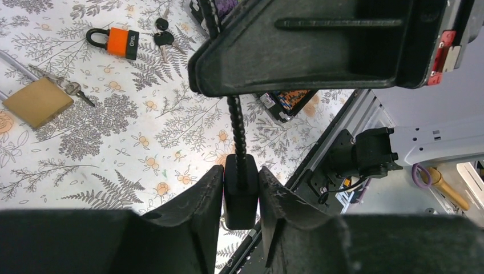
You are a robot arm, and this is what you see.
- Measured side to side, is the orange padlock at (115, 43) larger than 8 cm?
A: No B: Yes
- A
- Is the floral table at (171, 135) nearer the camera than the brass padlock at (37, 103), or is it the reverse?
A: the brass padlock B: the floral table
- A
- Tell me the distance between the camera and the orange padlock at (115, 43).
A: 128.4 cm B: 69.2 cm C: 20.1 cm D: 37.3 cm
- D
